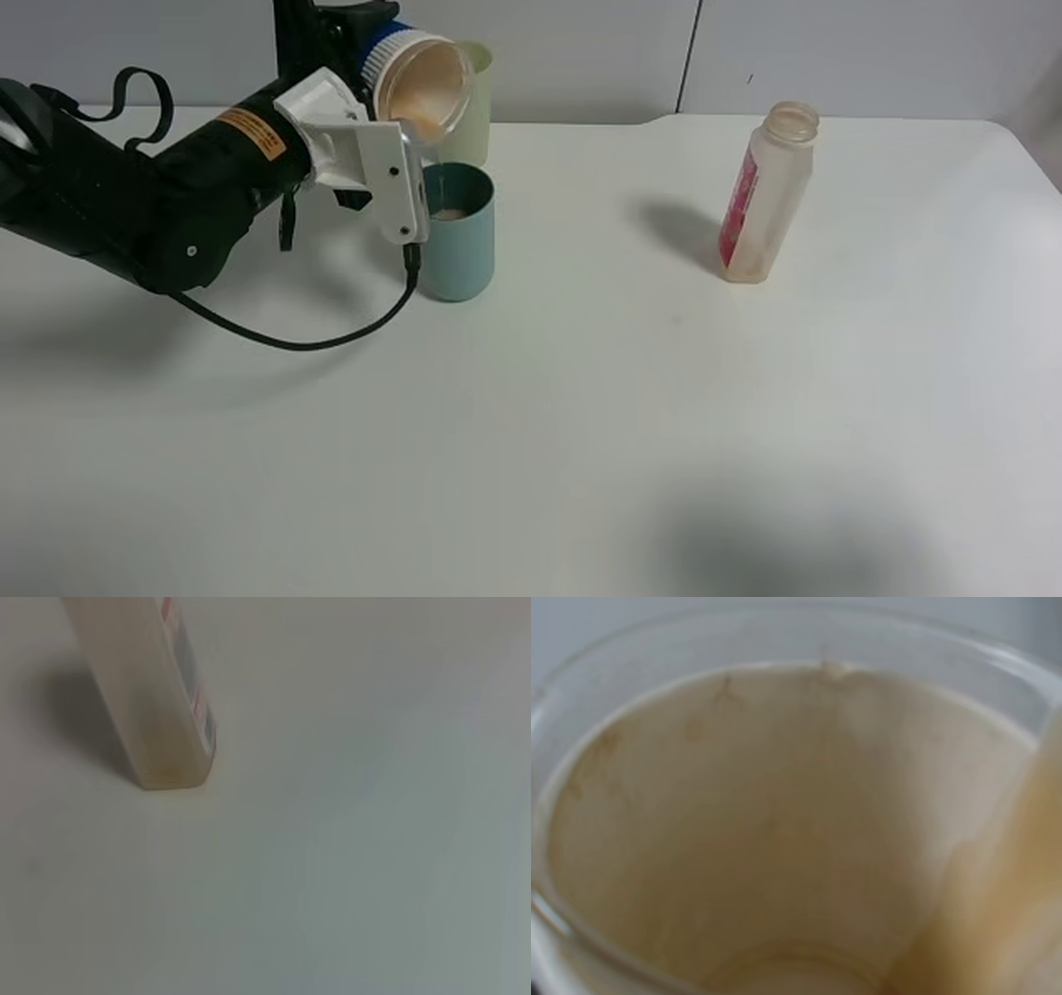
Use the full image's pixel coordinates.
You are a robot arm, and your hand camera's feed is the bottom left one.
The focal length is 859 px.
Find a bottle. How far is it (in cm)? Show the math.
Position in the image: (139, 666)
Edges: (93, 675), (190, 646)
Apparent span = √((190 − 93)² + (675 − 646)²) = 101 px
Actual span ≈ 5.5 cm
Depth = focal length × actual span / apparent span = 859 × 5.5 / 101 = 46.8 cm
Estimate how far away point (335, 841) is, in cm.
48.9
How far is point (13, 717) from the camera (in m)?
0.566
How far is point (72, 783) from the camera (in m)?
0.526
